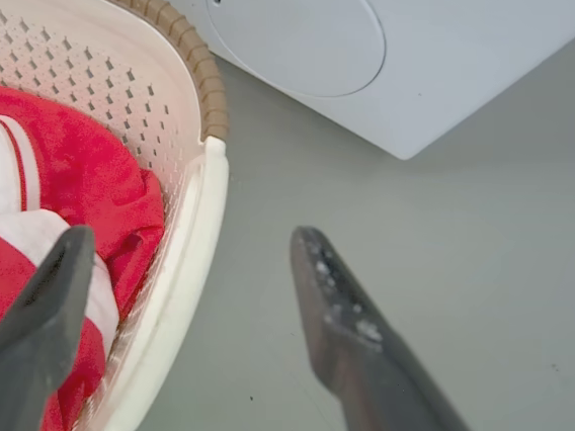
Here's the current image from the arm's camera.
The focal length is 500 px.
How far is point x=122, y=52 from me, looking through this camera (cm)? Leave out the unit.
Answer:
25.8
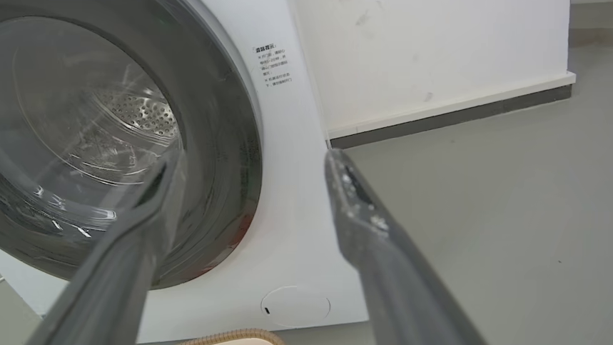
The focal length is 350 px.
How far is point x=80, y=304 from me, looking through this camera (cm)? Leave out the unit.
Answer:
6.1
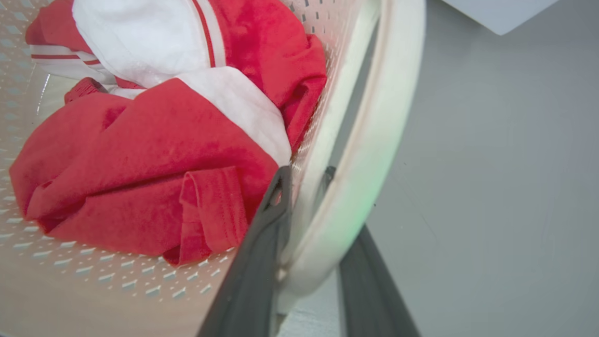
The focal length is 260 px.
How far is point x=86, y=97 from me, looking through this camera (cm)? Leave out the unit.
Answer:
20.0
